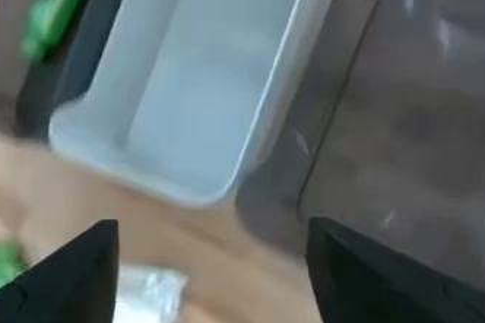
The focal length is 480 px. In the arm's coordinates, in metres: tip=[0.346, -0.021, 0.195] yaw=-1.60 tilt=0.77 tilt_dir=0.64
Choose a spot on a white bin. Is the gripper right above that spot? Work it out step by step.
White bin: pixel (171, 123)
Spot straight below the gripper: (375, 261)
Error right in the picture ~ -0.136 m
Error up in the picture ~ 0.103 m
Picture right, in the arm's axes = (cos(yaw), sin(yaw)) = (cos(-1.60), sin(-1.60)) = (-0.029, -1.000)
Picture up, in the arm's axes = (-sin(yaw), cos(yaw)) = (1.000, -0.029)
Move = error right * picture right + error up * picture up = -0.136 * (-0.029, -1.000) + 0.103 * (1.000, -0.029) = (0.107, 0.133) m
Goal = tip + move = (0.346, -0.021) + (0.107, 0.133) = (0.453, 0.112) m
Distance to move = sqrt(0.107**2 + 0.133**2) = 0.171 m
Lined up (within 0.02 m)? 0.171 >= 0.02, so no
